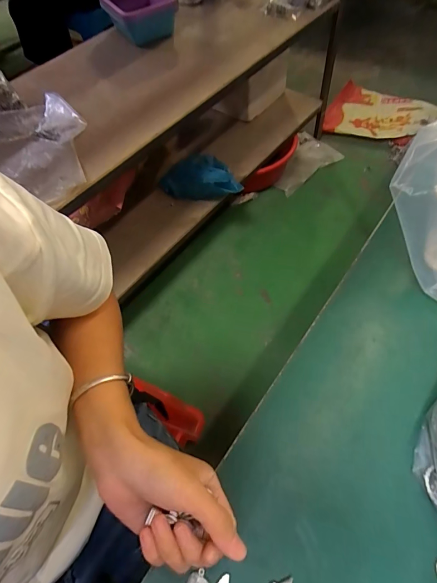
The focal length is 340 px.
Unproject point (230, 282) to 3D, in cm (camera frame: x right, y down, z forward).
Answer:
(4.5, -4.0, 126.8)

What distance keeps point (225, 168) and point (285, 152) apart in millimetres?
315

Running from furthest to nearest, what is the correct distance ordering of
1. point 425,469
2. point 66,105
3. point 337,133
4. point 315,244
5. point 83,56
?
point 337,133 > point 315,244 > point 83,56 > point 66,105 > point 425,469

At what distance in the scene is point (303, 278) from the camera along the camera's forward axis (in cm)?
125.0

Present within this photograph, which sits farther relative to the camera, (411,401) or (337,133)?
(337,133)

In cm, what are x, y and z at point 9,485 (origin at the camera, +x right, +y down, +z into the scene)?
(-12.6, 11.4, 20.8)

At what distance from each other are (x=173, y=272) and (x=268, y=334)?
43.1 cm

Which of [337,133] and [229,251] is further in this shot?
[337,133]

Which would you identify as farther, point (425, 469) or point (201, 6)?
point (201, 6)

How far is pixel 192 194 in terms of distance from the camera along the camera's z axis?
1.156 meters

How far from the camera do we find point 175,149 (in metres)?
1.302

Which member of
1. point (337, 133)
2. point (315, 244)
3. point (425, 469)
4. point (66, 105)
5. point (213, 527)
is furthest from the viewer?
point (337, 133)

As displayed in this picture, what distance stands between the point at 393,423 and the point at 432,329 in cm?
11.3

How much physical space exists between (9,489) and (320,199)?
140.1cm

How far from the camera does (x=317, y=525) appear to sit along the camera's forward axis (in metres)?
0.303

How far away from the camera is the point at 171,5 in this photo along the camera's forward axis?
848 millimetres

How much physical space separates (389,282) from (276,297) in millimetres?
816

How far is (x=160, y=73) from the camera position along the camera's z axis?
34.91 inches

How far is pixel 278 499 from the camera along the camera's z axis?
31.2 cm

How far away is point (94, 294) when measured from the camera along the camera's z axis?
0.995ft

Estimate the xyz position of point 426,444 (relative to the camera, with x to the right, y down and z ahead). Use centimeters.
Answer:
(18.6, 13.5, 32.2)

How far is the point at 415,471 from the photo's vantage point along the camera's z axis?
313mm

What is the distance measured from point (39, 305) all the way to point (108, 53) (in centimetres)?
108.2
